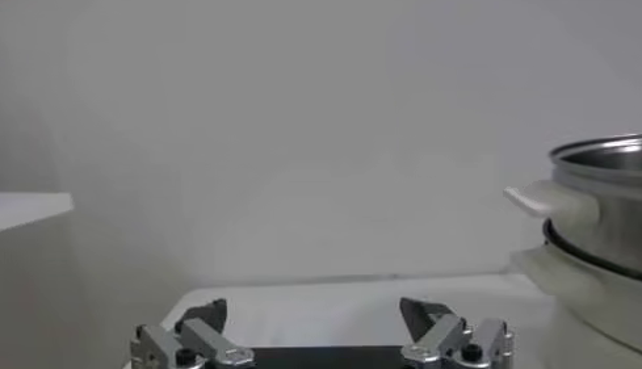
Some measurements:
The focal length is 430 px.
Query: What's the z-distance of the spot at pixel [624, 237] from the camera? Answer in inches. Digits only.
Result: 12.1
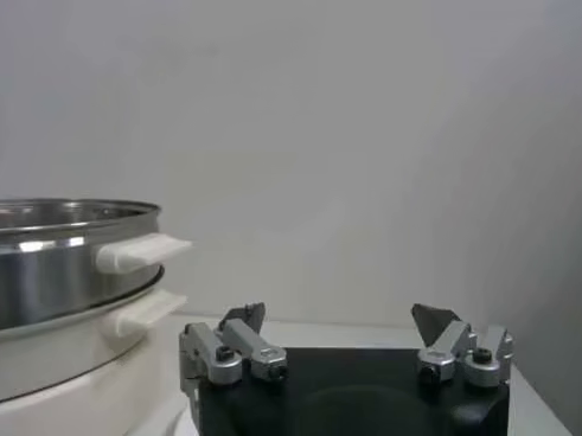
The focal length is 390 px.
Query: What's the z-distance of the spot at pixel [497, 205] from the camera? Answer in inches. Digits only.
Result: 23.6
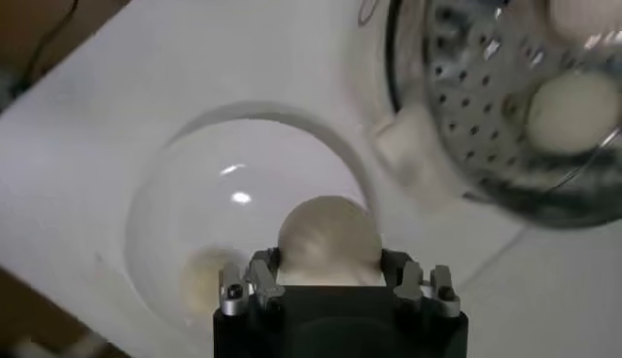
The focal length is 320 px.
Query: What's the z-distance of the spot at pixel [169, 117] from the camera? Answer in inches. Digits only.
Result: 14.4
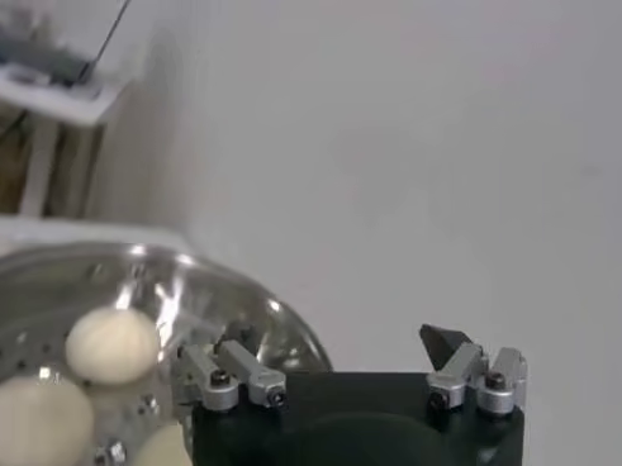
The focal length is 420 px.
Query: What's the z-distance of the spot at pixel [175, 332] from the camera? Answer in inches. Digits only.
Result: 17.8
